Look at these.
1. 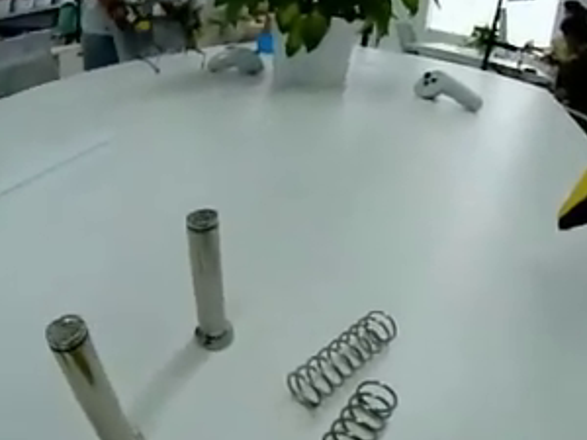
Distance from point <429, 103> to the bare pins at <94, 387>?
70.0 centimetres.

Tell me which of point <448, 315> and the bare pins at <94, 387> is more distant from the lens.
Point <448, 315>.

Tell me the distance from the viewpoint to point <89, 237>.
24.1 centimetres.

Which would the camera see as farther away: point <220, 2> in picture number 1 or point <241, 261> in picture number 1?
Point <220, 2> in picture number 1.

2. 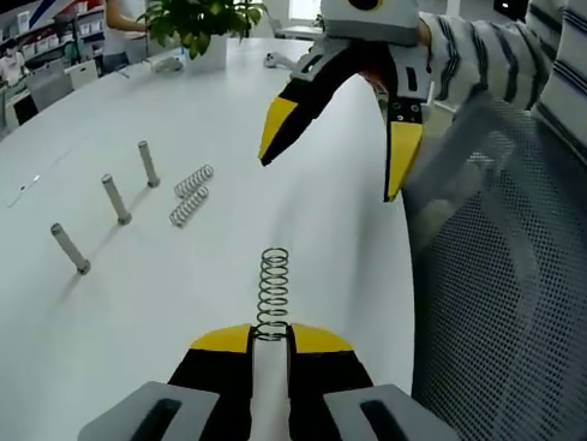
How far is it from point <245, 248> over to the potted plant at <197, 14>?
71.0 centimetres.

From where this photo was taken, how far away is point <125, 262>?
19.5 centimetres.

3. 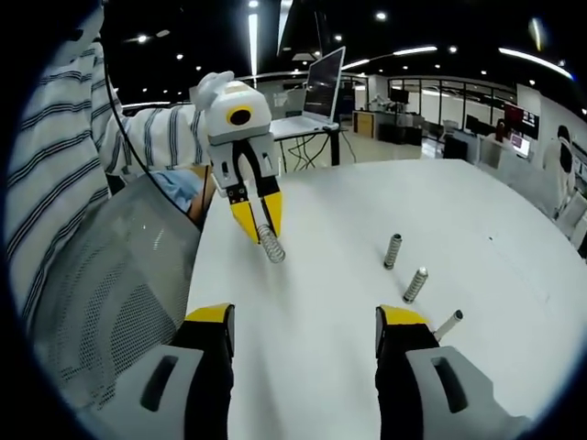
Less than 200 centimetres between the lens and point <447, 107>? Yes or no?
No.

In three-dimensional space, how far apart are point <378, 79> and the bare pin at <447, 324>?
690.4 centimetres.

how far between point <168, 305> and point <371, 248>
33.6 centimetres.

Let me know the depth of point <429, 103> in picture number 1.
68.3 centimetres.

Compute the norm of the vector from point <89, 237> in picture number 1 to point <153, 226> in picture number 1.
4.4 centimetres.

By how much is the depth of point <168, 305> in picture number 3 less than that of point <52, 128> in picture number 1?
25.4 centimetres.

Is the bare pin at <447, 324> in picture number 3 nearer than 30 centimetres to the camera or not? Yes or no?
Yes.

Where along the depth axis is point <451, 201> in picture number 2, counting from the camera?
24.4 centimetres.

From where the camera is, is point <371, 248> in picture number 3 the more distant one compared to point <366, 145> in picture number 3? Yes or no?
No.

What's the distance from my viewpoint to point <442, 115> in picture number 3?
370.0 centimetres.

